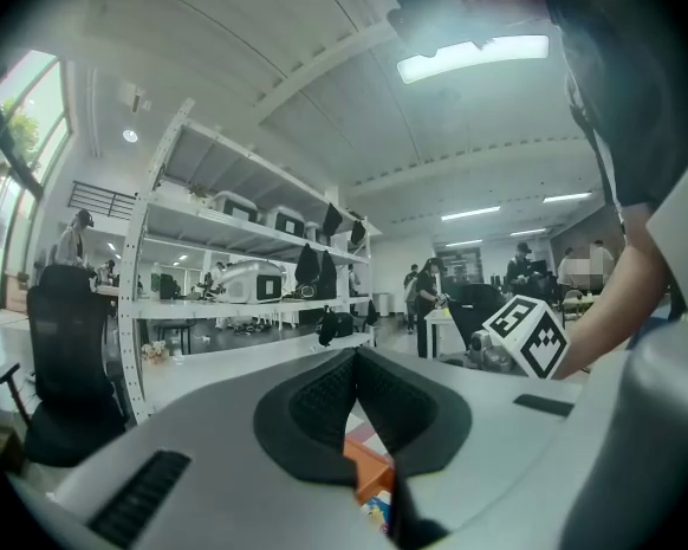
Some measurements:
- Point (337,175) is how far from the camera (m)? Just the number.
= 2.54
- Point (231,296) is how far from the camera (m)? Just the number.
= 0.90
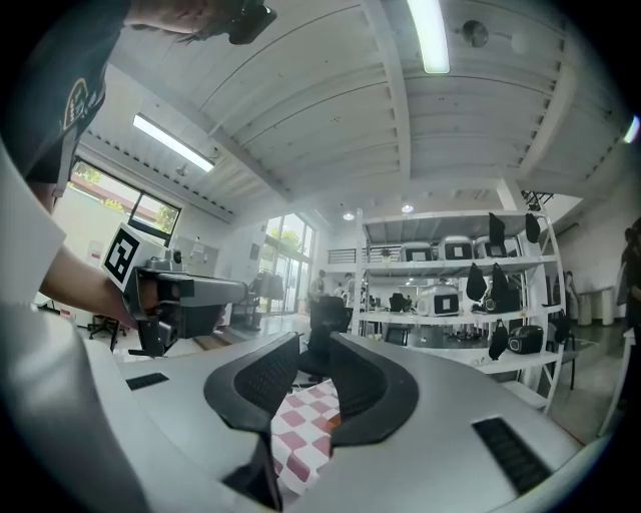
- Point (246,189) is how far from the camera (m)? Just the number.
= 2.45
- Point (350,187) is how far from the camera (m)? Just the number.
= 2.12
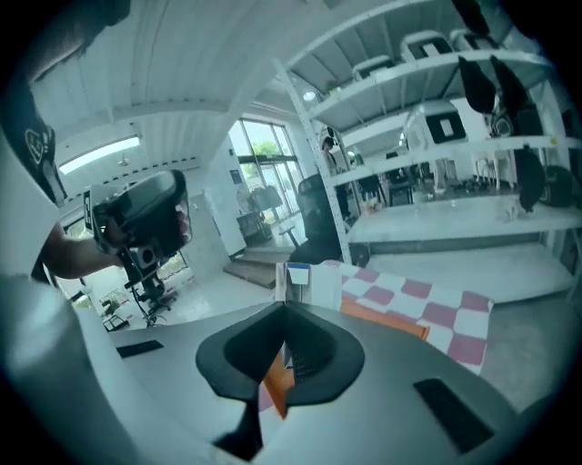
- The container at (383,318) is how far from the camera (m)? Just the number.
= 0.22
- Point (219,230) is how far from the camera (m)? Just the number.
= 2.92
